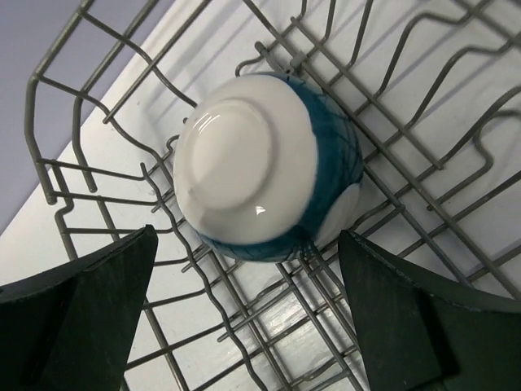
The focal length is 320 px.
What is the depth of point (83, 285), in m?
0.089
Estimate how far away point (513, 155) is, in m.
0.167
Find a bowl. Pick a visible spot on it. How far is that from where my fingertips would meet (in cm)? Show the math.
Where the fingertips would meet: pixel (246, 235), depth ≈ 14.9 cm
Bowl: pixel (269, 166), depth ≈ 15.4 cm
Ahead = object depth − fingertip depth = 15.4 − 14.9 = 0.5 cm
Right of the fingertips ≈ 1.1 cm
Down from the fingertips ≈ -3.3 cm
Distance = √(ahead² + right² + down²) = √(0.5² + 1.1² + (-3.3)²) = 3.5 cm
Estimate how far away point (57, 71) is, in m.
0.290
